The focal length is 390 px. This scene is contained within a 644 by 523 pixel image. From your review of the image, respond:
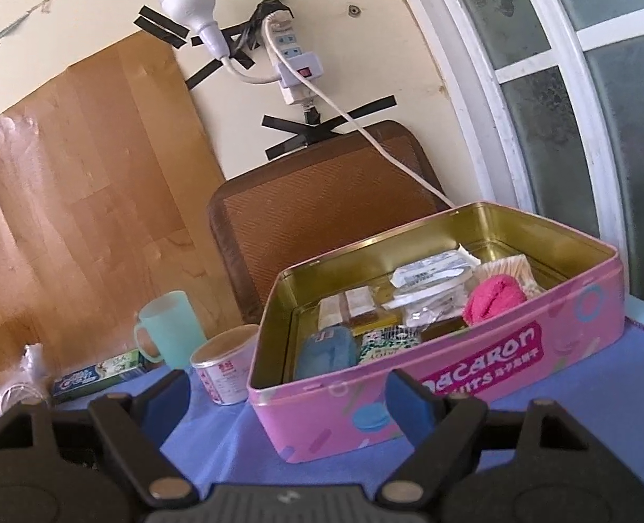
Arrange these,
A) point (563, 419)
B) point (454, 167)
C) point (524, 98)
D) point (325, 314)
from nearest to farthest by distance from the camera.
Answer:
point (563, 419), point (325, 314), point (524, 98), point (454, 167)

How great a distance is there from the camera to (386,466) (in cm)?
23.4

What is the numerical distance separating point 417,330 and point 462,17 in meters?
0.536

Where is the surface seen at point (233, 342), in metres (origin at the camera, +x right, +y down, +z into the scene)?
(-0.095, 0.088, 0.407)

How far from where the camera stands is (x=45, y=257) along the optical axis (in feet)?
1.947

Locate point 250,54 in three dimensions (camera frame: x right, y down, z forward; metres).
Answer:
(-0.114, -0.352, 0.589)

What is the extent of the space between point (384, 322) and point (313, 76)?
15.15 inches

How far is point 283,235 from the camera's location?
615mm

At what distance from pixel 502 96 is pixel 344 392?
56.7 centimetres

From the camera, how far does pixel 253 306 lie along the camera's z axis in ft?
2.064

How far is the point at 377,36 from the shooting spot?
61.2 centimetres

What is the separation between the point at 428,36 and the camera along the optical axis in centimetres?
59.8

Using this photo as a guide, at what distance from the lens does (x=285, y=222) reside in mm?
613

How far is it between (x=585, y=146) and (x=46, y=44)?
0.880 m

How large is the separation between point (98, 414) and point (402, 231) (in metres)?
0.510

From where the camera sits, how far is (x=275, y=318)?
43.2 centimetres

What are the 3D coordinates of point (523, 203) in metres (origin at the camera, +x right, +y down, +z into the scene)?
(0.363, -0.107, 0.631)

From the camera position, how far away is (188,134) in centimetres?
59.2

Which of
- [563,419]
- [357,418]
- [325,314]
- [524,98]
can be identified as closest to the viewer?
[563,419]

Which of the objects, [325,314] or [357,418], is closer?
[357,418]

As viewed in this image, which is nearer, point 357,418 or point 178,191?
point 357,418

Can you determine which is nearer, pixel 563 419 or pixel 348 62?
pixel 563 419

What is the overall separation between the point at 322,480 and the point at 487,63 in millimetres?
639
